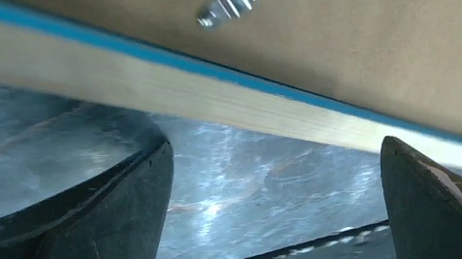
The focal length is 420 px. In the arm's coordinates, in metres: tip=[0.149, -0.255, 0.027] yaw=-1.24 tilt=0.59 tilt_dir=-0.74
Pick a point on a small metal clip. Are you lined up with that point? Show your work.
Small metal clip: pixel (230, 5)
Where the gripper would land: (261, 134)
Error right in the picture ≈ -0.005 m
Error up in the picture ≈ 0.050 m
Picture right, in the arm's axes = (cos(yaw), sin(yaw)) = (cos(-1.24), sin(-1.24)) = (0.325, -0.946)
Picture up, in the arm's axes = (-sin(yaw), cos(yaw)) = (0.946, 0.325)
Move = error right × picture right + error up × picture up = -0.005 × (0.325, -0.946) + 0.050 × (0.946, 0.325) = (0.046, 0.021) m
Target = tip + move = (0.149, -0.255) + (0.046, 0.021) = (0.195, -0.234) m
Length of the move = √(0.046² + 0.021²) = 0.051 m
Lined up (within 0.02 m)? 0.051 ≥ 0.02, so no
